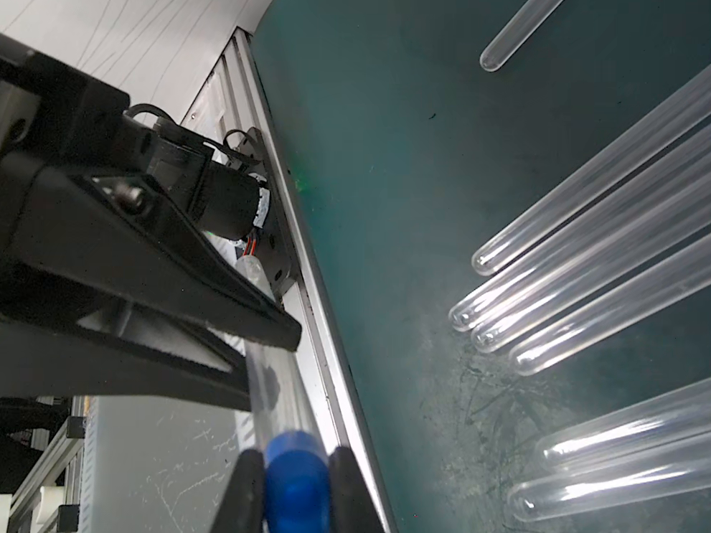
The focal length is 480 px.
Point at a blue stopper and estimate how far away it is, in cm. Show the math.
Location: (298, 473)
Endpoints: (265, 501), (328, 501)
Apparent span = 328 - 265 = 63 px
Physical span ≈ 1.1 cm
Distance = focal length * physical span / apparent span = 480 * 1.1 / 63 = 8.4 cm
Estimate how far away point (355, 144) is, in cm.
38.5
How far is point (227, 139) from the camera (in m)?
0.55
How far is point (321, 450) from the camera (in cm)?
9.0
